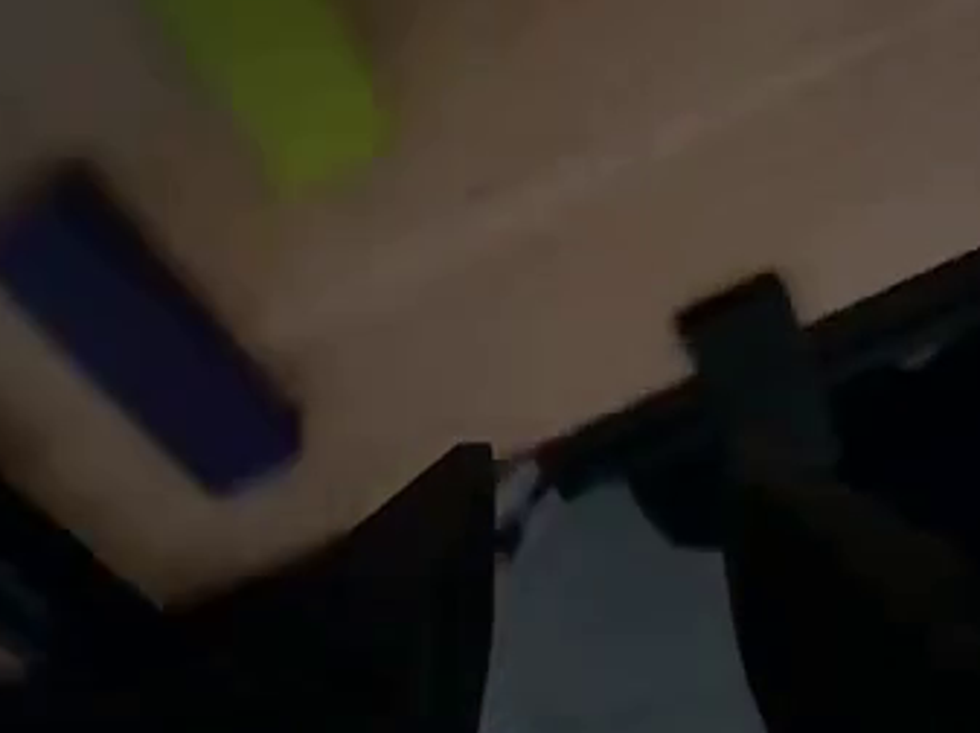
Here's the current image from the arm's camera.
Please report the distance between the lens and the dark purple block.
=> 19.6 cm.
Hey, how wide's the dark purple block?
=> 2.9 cm.
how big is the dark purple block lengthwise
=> 8.4 cm.
